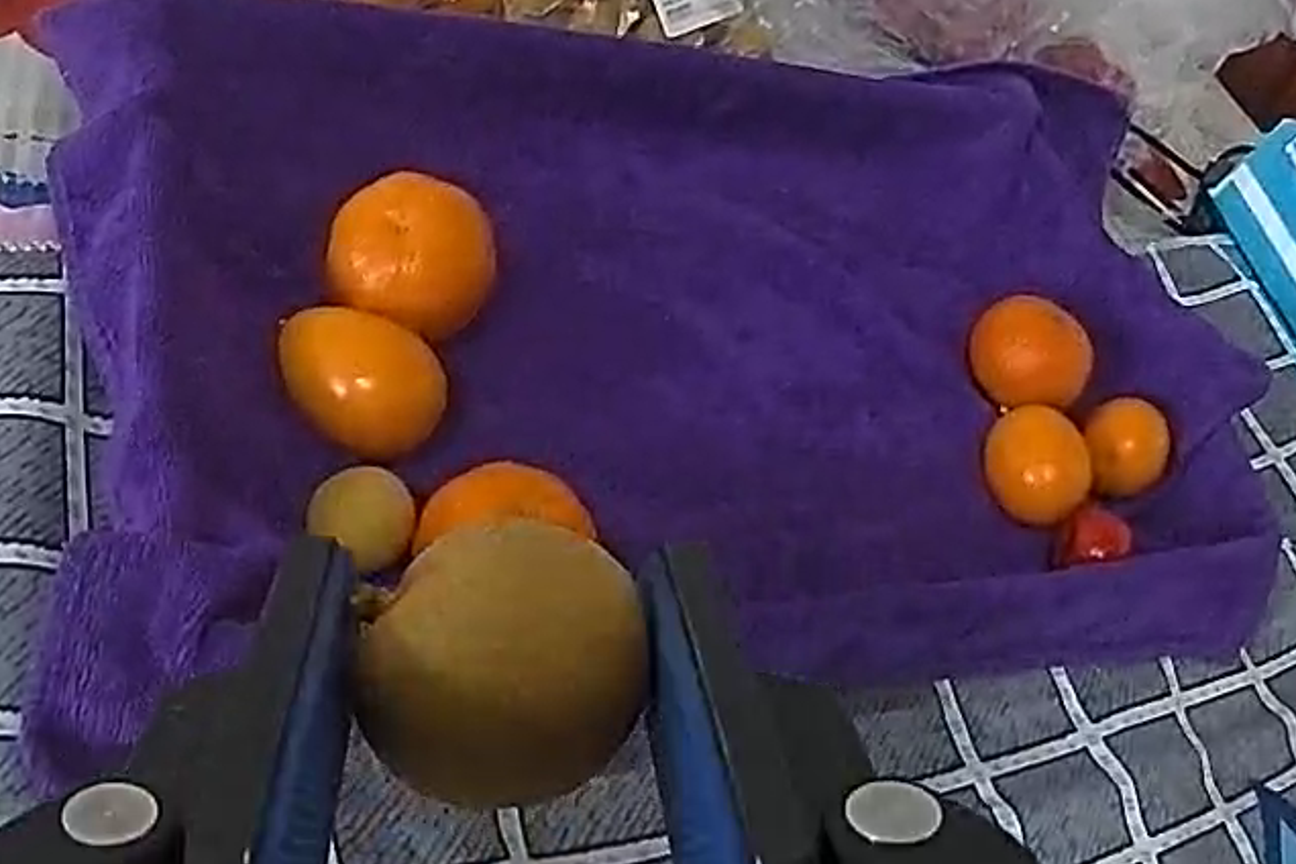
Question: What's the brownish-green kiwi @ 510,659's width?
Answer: 2.4 centimeters.

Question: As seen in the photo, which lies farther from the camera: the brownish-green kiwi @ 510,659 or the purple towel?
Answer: The purple towel.

